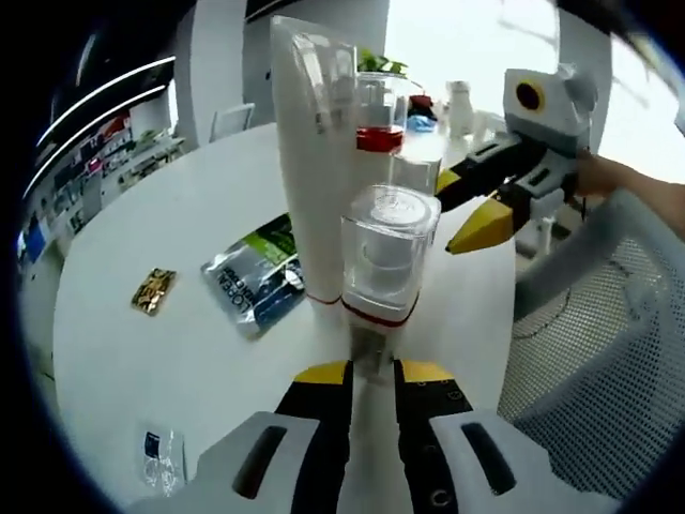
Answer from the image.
<question>farther from camera: the red-collared pump bottle at column 376, row 112 or the green-and-blue packet at column 257, row 284?</question>
<answer>green-and-blue packet</answer>
<question>Please compute the straight-line distance between the green-and-blue packet at column 257, row 284 and the tall white tube at column 317, row 161. [cm] Leave out the unit.</question>
<answer>14.7</answer>
<question>depth of the tall white tube at column 317, row 161
[cm] Leave out the unit.</question>
<answer>8.3</answer>
<question>Report the depth difference of the surface at column 473, row 140 with respect to the surface at column 405, row 160. [cm] Leave out the unit.</question>
<answer>68.5</answer>
<question>What's the distance from my viewpoint to the surface at column 371, row 157? [cm] Leave out the unit.</question>
<answer>11.8</answer>
<question>Give the depth of the surface at column 332, row 141 relative to the camera. [cm] Leave out the unit.</question>
<answer>8.6</answer>
<question>Tell me the distance from the viewpoint to the surface at column 351, row 93. [cm] Leave out the unit.</question>
<answer>8.8</answer>
